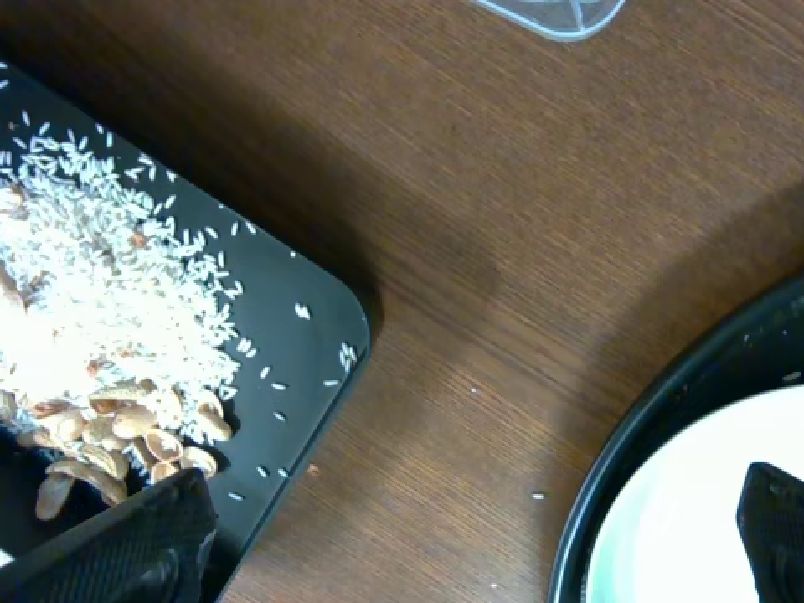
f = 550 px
> Tell me the up/down offset of the tray at (0, 106) relative to the end effector's line of sight in the wrist image.
up by 4.5 centimeters
> What is the forward (approach-axis) distance from the jaw tips to the tray at (0, 106)?
about 18.7 centimeters
> Estimate the left/right move needed to align the gripper with the tray at (0, 106).
left by 21.7 centimeters
